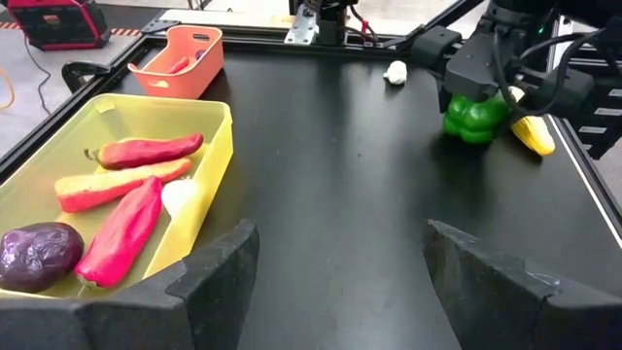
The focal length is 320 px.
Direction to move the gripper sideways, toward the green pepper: right.
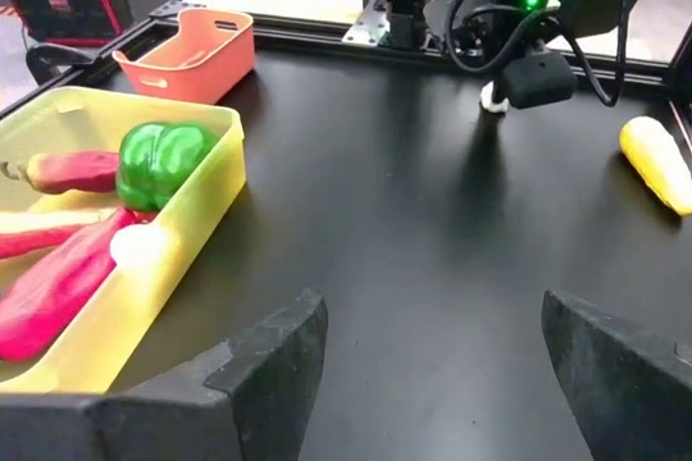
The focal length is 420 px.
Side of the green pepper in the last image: left.
